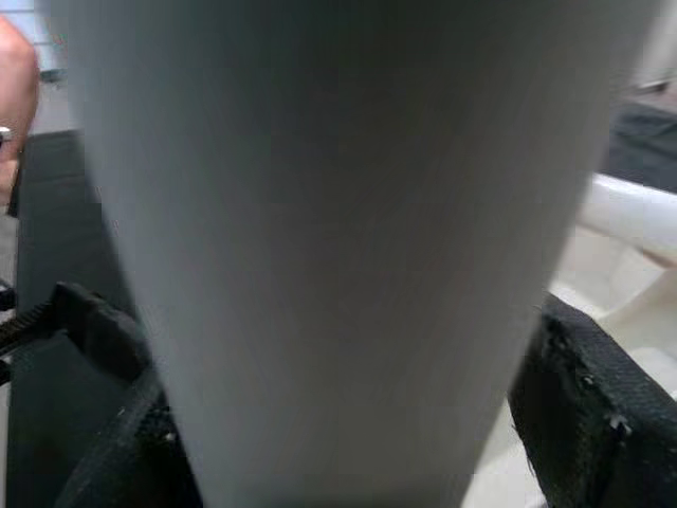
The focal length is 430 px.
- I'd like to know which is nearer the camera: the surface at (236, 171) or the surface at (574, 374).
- Closer: the surface at (236, 171)
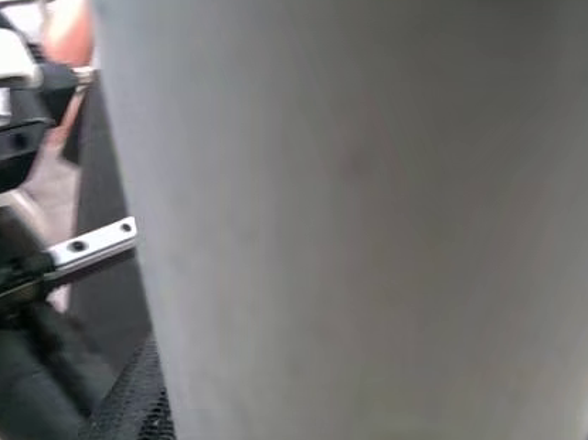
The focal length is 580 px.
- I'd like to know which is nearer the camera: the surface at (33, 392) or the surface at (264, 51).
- Closer: the surface at (264, 51)
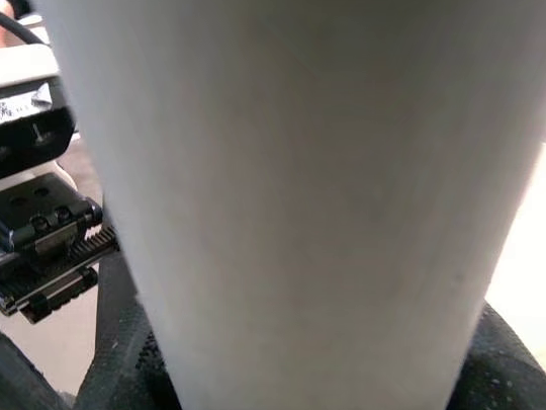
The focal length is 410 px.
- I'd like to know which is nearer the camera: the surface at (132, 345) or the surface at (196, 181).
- Closer: the surface at (196, 181)
